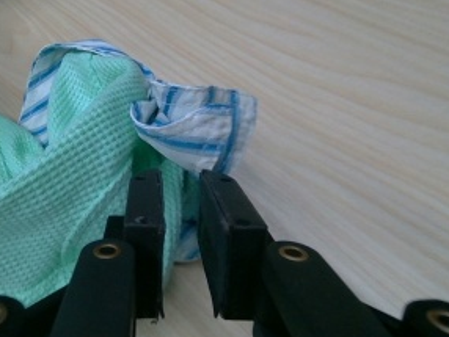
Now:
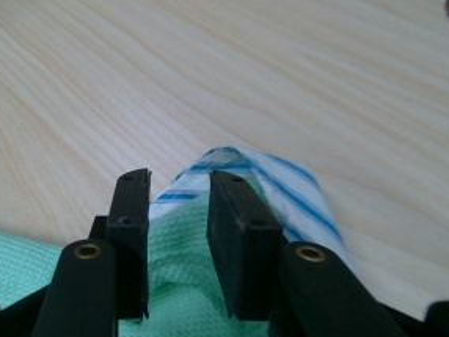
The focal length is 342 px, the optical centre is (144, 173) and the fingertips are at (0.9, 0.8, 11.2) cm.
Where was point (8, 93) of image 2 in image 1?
[87, 31]
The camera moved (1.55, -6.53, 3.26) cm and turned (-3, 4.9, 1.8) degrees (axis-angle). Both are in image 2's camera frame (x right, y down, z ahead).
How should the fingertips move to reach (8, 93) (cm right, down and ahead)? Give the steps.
Match in image 1: (87, 31)
Lens distortion: small
Without the rotation = (87, 31) rotated by (3, -4.9, -1.8) degrees = (50, 9)
Shift in y = 9 − 93 = -84 px
Pixels from centre = 9 − 173 = -164 px
Depth = (focal length × move down − pixels from centre × move ahead) ÷ shift = (342 × (-6.53) − (-164) × 3.26) ÷ (-84) = (-2233.26 − (-534.64)) ÷ (-84) = -1698.62 ÷ (-84) = 20.2 cm
Right of the camera = (x − centre x) × depth ÷ focal length = (8 − 144) × 20.2 ÷ 342 = -8.0 cm
Down from the camera = (y − centre y) × depth ÷ focal length = (93 − 173) × 20.2 ÷ 342 = -4.7 cm
From the fingertips = (right, down, depth) − fingertips = (-8.0, -4.7, 20.2) − (0.9, 0.8, 11.2) = (-8.9, -5.5, 9.0) cm
Between the fingers? no
